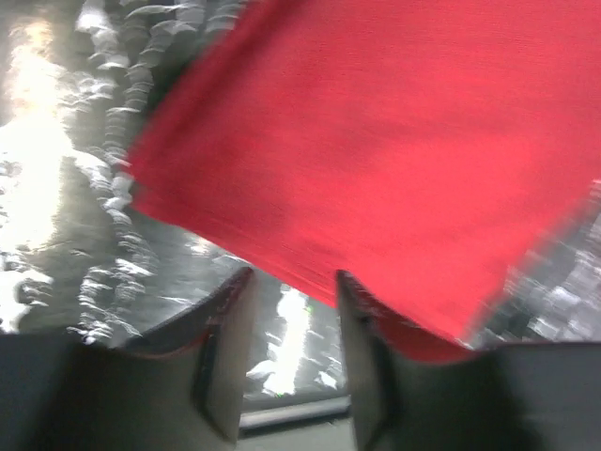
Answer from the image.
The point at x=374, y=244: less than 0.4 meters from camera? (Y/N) Y.
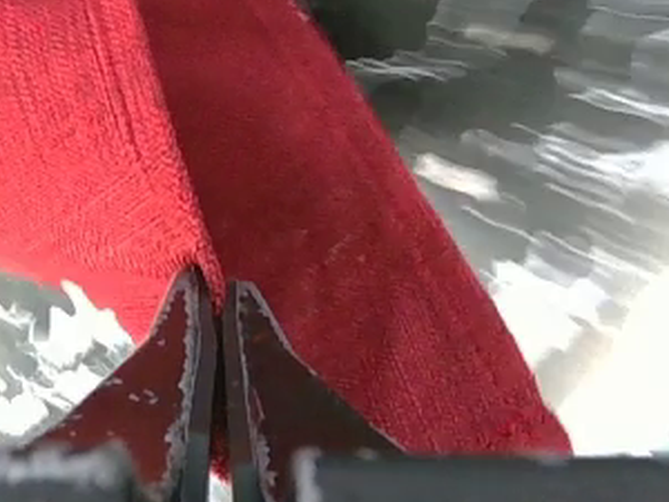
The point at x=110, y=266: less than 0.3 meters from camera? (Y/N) Y.
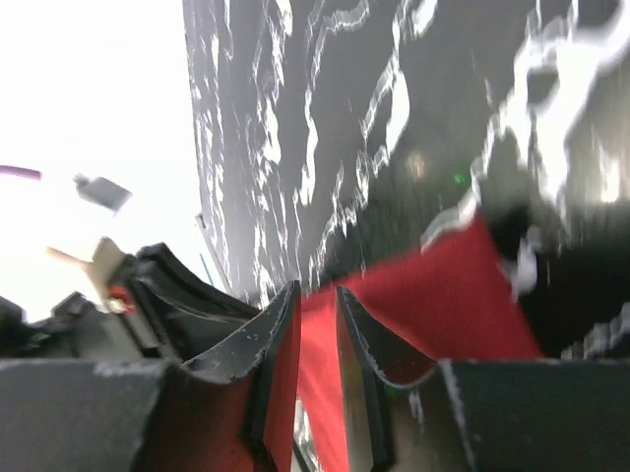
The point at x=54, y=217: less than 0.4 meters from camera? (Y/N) Y.
